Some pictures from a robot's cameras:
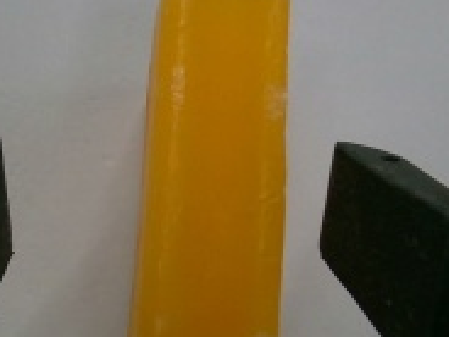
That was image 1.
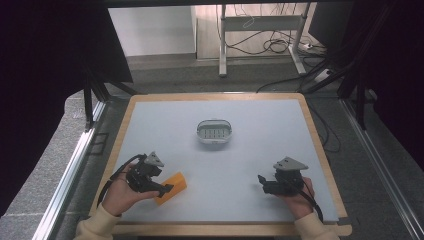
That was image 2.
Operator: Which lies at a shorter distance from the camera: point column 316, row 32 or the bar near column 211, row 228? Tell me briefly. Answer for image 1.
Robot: The bar near column 211, row 228 sits closer.
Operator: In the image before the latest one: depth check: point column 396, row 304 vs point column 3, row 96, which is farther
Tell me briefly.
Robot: It's point column 3, row 96.
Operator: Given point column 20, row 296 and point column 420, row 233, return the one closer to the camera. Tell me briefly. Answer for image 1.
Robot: Looks like point column 420, row 233.
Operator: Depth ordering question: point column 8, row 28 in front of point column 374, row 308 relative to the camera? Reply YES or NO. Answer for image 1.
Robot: NO.
